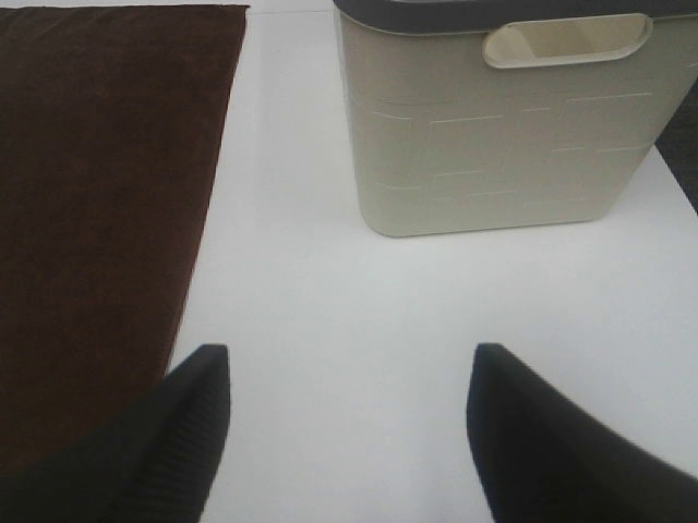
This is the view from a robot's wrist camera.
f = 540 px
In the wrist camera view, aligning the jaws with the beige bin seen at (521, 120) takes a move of 11.0 cm right and 2.3 cm up.
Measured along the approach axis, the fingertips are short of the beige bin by 23.6 cm.
